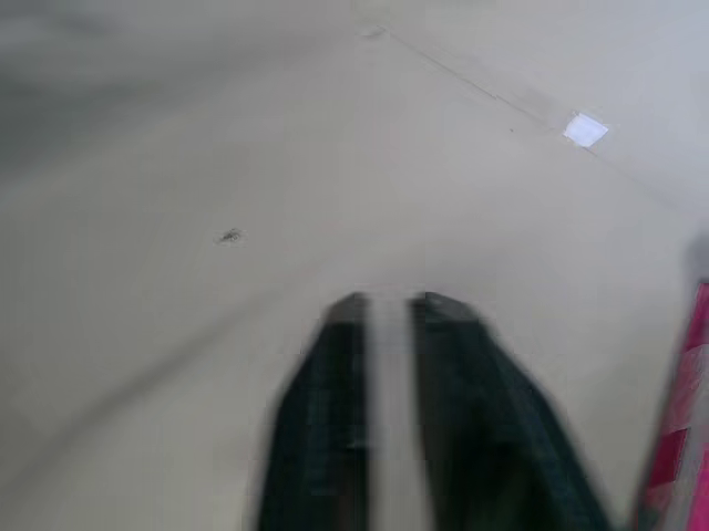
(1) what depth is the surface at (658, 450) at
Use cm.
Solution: Around 17.3 centimeters
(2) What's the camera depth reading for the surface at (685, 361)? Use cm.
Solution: Around 19.7 centimeters
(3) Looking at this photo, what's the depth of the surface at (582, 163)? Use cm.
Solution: Around 26.6 centimeters
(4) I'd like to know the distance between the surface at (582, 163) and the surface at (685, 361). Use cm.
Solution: Around 12.7 centimeters
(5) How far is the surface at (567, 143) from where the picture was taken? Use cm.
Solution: Around 27.6 centimeters
